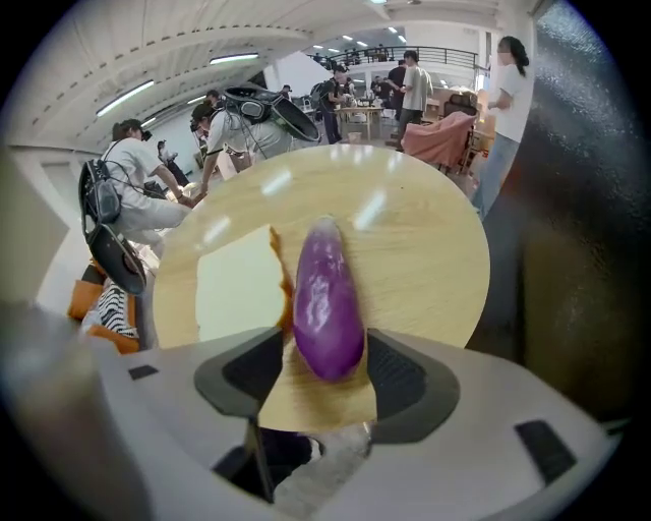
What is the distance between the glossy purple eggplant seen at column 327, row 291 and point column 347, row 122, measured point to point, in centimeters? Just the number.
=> 380.7
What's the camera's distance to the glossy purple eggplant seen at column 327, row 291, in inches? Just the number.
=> 3.8
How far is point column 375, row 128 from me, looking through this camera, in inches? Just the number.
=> 100.6
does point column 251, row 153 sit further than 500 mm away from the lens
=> Yep.
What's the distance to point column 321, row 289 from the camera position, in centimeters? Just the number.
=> 9.7
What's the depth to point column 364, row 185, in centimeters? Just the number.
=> 24.4
